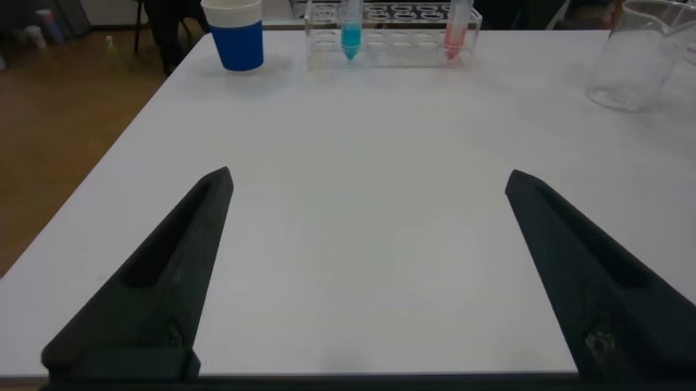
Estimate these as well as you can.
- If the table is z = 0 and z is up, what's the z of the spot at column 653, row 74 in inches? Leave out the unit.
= 2.0
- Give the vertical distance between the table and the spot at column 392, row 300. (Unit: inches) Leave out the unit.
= 0.0
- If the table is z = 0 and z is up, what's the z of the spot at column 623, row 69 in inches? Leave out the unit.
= 2.0
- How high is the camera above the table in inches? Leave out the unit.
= 8.7
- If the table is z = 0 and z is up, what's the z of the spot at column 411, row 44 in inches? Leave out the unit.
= 1.0
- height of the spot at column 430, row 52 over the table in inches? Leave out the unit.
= 0.7
